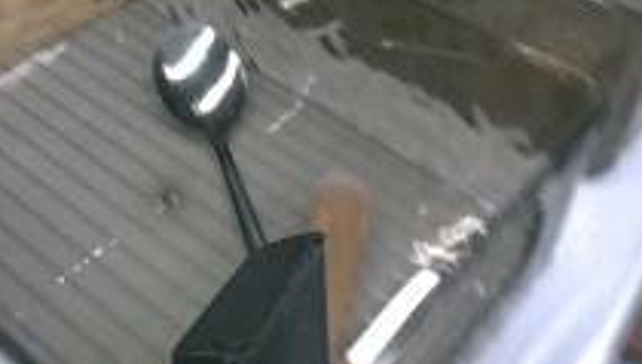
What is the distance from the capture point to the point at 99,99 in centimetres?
30.7

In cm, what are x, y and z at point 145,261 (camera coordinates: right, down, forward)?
(-6.1, 2.9, 24.8)

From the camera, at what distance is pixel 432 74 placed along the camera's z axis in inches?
9.37

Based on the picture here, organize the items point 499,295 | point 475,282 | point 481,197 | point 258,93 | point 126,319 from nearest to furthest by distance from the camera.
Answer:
point 475,282 < point 499,295 < point 126,319 < point 481,197 < point 258,93

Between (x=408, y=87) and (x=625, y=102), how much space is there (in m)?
0.08

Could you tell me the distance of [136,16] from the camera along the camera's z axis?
0.34 m

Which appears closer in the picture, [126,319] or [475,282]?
[475,282]

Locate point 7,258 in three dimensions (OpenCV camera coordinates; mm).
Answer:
(-108, 28, 253)

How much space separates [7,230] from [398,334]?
17.9cm

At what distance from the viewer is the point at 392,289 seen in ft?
0.76

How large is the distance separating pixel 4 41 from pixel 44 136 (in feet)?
0.20

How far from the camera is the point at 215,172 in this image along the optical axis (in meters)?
0.28

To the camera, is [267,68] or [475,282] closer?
[475,282]

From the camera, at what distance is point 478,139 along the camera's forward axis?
238mm

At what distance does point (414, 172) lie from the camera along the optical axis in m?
0.27

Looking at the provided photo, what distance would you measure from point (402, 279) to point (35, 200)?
0.465 feet

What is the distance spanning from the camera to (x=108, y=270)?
246mm

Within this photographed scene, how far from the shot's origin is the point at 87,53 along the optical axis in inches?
12.94

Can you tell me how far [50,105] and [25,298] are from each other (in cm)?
9.7

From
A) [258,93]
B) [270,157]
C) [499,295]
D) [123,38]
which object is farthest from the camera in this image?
[123,38]

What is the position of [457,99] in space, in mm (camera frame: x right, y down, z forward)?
(49, -30, 236)

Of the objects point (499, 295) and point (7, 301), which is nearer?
point (499, 295)

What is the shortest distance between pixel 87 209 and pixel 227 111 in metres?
0.07
